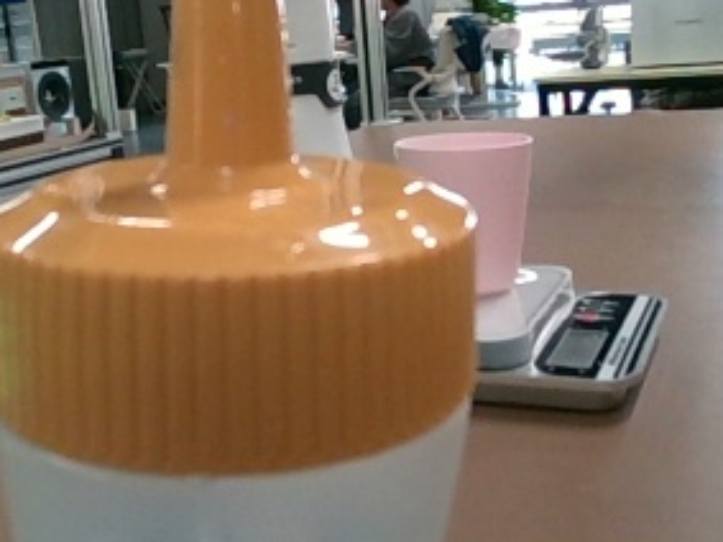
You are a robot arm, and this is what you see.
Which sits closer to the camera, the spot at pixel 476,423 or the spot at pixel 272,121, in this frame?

The spot at pixel 272,121.

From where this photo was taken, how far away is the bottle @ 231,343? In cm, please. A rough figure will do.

Around 8 cm.

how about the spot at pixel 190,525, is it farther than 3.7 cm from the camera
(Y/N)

Y.

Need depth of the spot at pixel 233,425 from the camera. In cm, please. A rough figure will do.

Around 8 cm.

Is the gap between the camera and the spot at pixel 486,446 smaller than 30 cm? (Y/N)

N.

